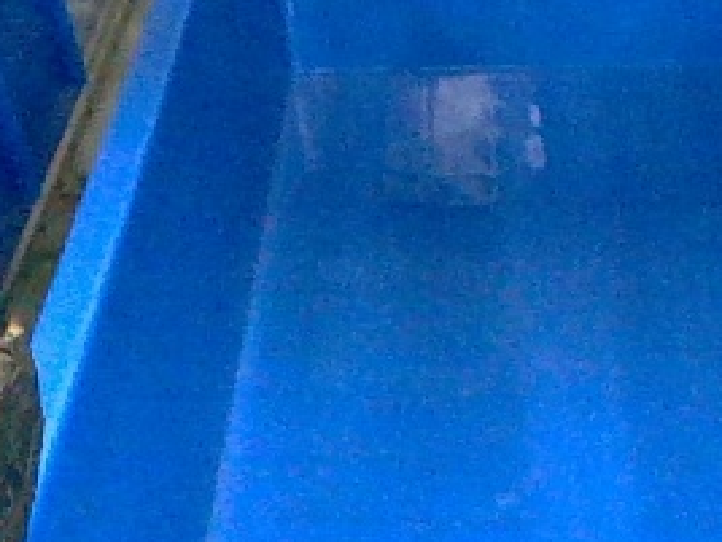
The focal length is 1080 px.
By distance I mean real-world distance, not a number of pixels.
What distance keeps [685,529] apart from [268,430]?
18.8 cm

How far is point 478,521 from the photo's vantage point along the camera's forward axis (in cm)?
46.9

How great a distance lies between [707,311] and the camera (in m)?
0.545

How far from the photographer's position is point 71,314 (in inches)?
13.48

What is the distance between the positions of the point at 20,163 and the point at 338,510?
0.245 metres

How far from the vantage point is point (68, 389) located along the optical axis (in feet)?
1.081

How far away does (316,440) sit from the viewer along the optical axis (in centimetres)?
50.3

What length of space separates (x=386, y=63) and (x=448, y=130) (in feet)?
0.250

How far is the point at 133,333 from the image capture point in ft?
1.263

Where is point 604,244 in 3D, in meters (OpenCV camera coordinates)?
(0.132, -0.015, 0.584)

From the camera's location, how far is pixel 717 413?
0.500m

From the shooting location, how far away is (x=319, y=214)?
0.613 m

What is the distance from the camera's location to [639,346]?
20.94 inches

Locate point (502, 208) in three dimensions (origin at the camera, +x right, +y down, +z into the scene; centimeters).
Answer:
(8.0, -3.6, 60.7)

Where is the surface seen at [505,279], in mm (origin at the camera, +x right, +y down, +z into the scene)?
(76, 3, 570)
